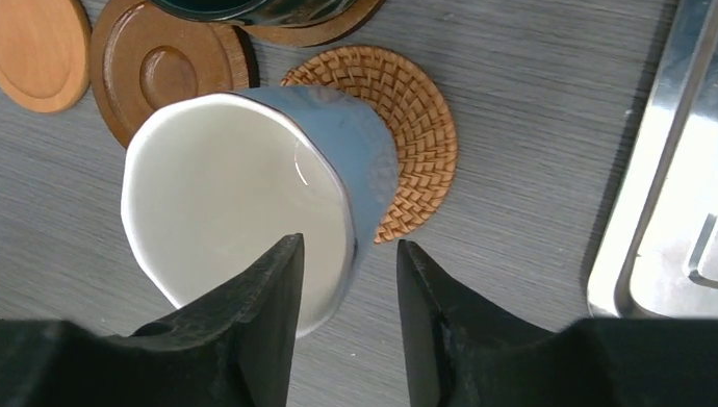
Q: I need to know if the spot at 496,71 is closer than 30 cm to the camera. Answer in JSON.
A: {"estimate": true}
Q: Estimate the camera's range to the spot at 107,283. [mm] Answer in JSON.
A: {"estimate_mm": 334}
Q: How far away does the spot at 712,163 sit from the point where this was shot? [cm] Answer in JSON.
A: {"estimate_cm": 19.9}
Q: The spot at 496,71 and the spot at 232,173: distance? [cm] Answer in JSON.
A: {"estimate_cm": 13.3}
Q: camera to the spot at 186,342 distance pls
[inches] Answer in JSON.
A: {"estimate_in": 2.5}
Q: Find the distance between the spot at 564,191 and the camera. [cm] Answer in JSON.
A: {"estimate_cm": 22.3}
